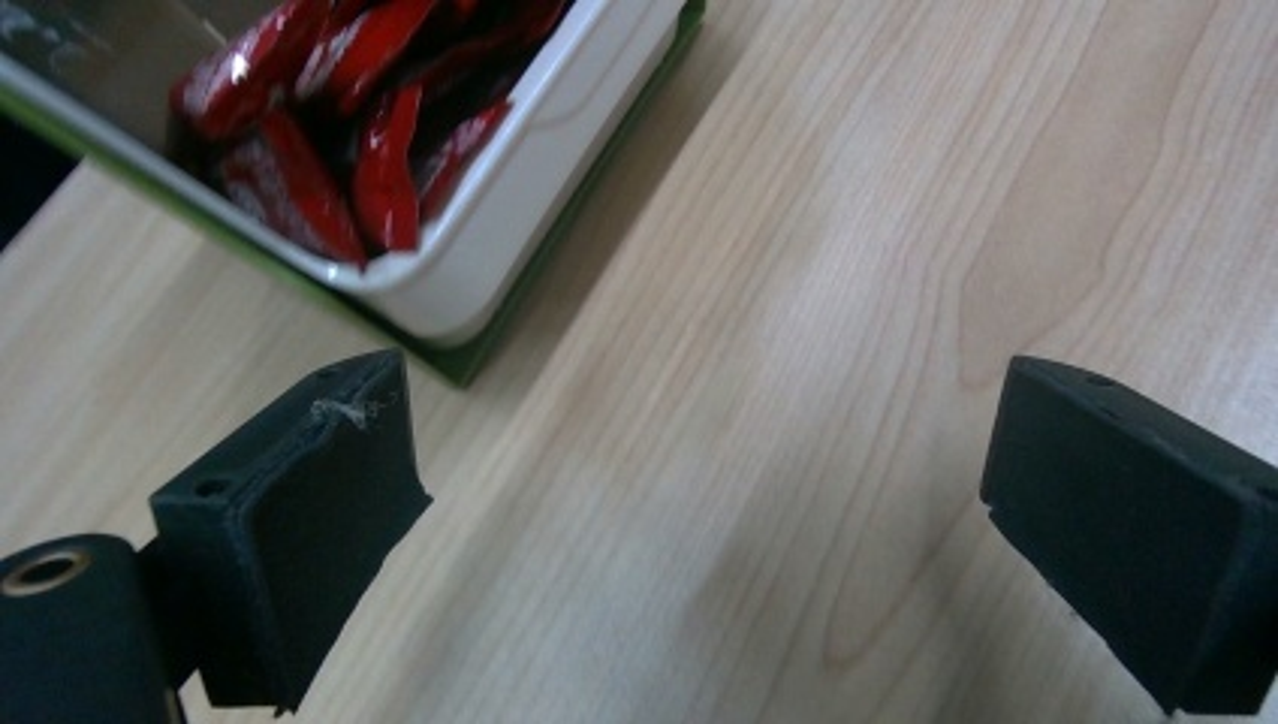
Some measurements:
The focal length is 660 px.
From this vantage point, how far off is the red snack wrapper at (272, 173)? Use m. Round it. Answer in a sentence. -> Measured from the camera, the red snack wrapper at (272, 173) is 0.11 m away.
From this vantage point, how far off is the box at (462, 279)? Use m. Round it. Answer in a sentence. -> Measured from the camera, the box at (462, 279) is 0.12 m away.
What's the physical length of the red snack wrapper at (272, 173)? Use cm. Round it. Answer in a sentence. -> At full length, the red snack wrapper at (272, 173) measures close to 2 cm.
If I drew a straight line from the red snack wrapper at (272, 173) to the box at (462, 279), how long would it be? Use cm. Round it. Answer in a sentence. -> The real-world distance between the red snack wrapper at (272, 173) and the box at (462, 279) is approximately 3 cm.
